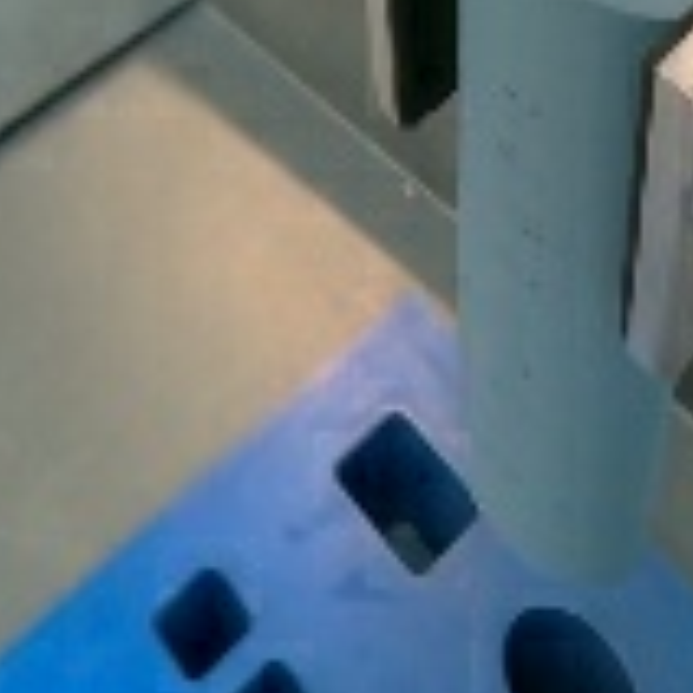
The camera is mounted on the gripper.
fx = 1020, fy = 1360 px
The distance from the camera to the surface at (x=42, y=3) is 506 mm.
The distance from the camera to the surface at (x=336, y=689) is 293 mm.
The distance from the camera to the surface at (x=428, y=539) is 365 mm.
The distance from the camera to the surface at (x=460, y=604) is 302 mm.
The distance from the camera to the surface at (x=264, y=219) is 460 mm.
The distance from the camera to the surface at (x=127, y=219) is 466 mm.
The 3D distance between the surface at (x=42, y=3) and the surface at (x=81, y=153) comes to 61 mm.
